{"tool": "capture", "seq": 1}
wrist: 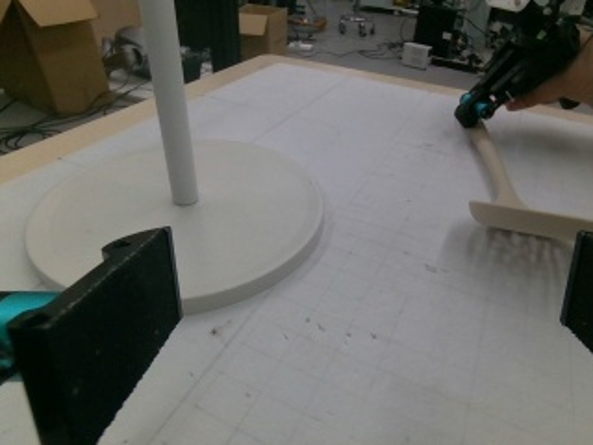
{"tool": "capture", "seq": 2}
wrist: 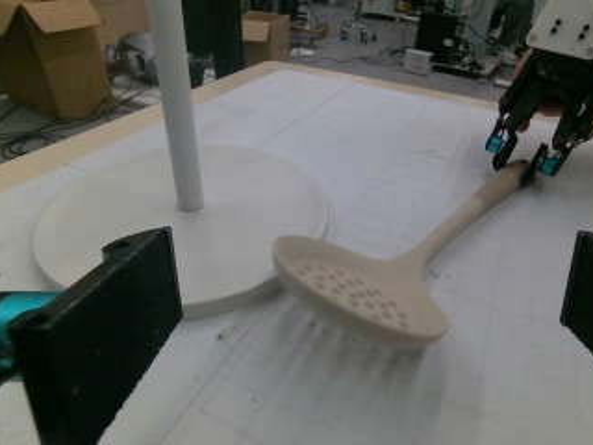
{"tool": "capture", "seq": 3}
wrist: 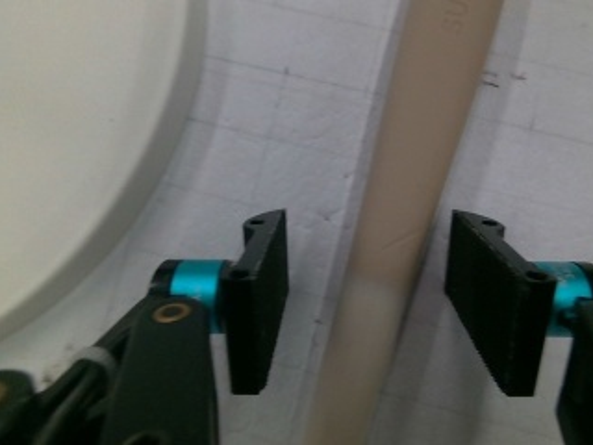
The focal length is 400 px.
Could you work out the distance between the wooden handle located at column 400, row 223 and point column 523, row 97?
Roughly 5.6 centimetres

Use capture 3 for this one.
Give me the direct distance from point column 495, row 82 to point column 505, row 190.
Roughly 3.1 centimetres

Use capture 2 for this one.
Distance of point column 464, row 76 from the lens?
Roughly 283.5 centimetres

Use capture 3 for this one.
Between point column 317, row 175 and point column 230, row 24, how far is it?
Roughly 5.2 centimetres

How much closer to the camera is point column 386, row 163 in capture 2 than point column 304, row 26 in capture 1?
299.9 centimetres

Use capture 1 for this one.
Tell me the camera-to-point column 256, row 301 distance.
Roughly 24.7 centimetres

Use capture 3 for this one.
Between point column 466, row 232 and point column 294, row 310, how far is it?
Roughly 5.1 centimetres

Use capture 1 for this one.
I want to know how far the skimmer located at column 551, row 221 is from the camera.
Roughly 27.3 centimetres

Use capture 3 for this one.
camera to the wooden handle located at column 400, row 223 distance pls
Roughly 9.2 centimetres

